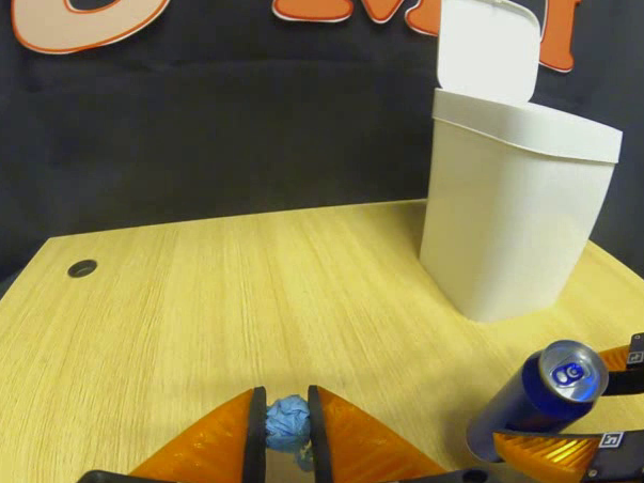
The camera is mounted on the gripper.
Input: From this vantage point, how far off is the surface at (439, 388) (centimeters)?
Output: 31.6 centimeters
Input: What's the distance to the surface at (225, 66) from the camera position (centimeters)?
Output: 41.5 centimeters
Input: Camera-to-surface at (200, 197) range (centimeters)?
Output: 55.8 centimeters
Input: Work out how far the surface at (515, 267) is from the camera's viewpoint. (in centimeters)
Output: 34.3 centimeters
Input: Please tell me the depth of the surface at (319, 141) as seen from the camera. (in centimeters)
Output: 55.4 centimeters
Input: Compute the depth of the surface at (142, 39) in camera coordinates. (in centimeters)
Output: 34.8 centimeters
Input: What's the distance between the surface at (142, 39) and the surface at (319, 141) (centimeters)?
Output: 34.1 centimeters
